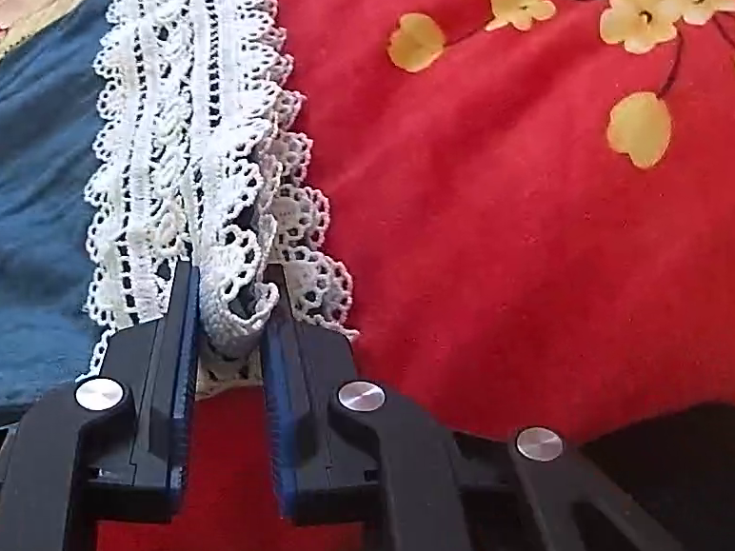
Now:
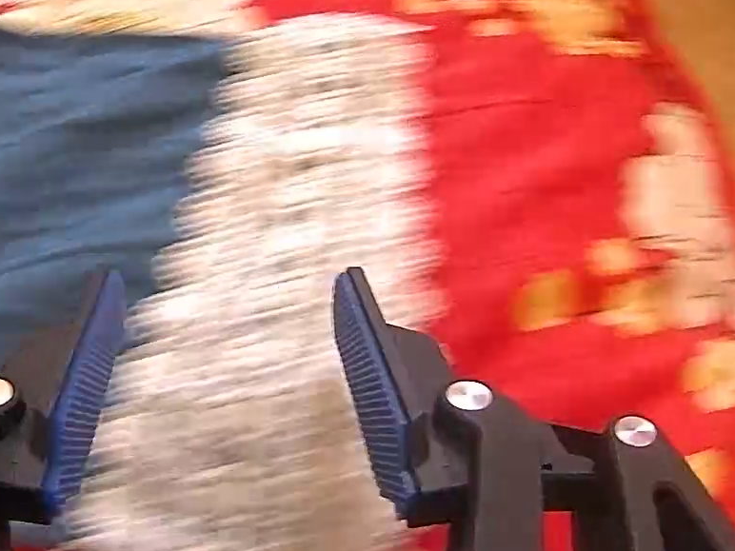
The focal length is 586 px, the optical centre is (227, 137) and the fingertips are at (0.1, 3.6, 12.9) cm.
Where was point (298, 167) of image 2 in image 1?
[161, 34]
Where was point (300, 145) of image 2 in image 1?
[160, 16]
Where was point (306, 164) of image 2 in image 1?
[167, 28]
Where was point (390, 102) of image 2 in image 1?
out of view
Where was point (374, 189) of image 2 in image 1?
[221, 19]
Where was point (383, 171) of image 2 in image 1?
[228, 3]
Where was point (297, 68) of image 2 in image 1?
out of view
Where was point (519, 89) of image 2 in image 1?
out of view
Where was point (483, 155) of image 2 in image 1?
out of view
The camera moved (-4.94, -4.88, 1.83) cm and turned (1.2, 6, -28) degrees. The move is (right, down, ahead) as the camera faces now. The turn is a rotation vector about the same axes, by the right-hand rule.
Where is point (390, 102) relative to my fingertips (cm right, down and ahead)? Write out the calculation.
In image 1: out of view, so can't triangulate
Depth ~ 20.3 cm
Right of the camera ~ 5.8 cm
Down from the camera ~ -1.2 cm
From the fingertips = (right, down, depth) - fingertips = (5.8, -1.2, 20.3) - (0.1, 3.6, 12.9) = (5.7, -4.8, 7.4) cm
Between the fingers? no
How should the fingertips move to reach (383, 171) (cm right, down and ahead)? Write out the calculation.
In image 1: (228, 3)
Lens distortion: small
With the camera's turn undone = (228, 3) rotated by (-1.2, -6, 28) degrees = (229, 17)
Disparity in x = 229 - 383 = -154 px
Pixels from centre = 229 - 227 = 2 px
Depth = (focal length * move right - pixels from centre * move ahead) / disparity = (586 * (-4.94) - 2 * 1.83) / (-154) = (-2894.84 - 3.66) / (-154) = -2898.5 / (-154) = 18.8 cm
Right of the camera = (x - centre x) * depth / focal length = (383 - 227) * 18.8 / 586 = 5.0 cm
Down from the camera = (y - centre y) * depth / focal length = (171 - 137) * 18.8 / 586 = 1.1 cm
From the fingertips = (right, down, depth) - fingertips = (5.0, 1.1, 18.8) - (0.1, 3.6, 12.9) = (4.9, -2.5, 5.9) cm
Between the fingers? no
